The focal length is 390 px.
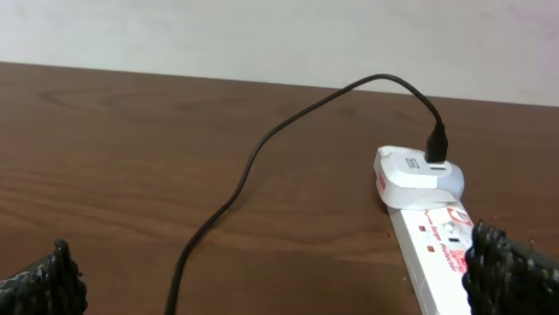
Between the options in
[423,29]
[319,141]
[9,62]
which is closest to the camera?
[319,141]

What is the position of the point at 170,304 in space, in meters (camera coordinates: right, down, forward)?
(-0.077, 0.103, 0.276)

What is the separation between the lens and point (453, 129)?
0.527 metres

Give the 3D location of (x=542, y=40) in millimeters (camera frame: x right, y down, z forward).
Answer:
(382, -170, 571)

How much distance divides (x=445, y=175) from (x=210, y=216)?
20.6 cm

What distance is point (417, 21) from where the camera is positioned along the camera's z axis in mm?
561

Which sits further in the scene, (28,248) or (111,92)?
(111,92)

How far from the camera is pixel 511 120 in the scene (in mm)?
564

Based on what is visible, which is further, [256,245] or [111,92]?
[111,92]

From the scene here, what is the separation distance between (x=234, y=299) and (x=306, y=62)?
409 mm

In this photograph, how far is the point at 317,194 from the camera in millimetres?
391

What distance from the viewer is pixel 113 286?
0.934 ft

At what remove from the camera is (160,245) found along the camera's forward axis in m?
0.321

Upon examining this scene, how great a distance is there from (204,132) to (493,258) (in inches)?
16.41

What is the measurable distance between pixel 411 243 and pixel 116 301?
0.223 metres

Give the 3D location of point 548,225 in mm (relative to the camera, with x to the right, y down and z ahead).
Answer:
(252, 63, 379)

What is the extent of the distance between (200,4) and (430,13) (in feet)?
1.089

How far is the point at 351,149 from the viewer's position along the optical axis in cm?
46.7

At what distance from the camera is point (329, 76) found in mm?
612

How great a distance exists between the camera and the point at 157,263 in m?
0.306

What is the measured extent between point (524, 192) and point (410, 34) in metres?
0.273

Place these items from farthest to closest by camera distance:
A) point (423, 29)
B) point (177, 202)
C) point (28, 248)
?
point (423, 29) → point (177, 202) → point (28, 248)

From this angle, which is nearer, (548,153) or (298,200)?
(298,200)
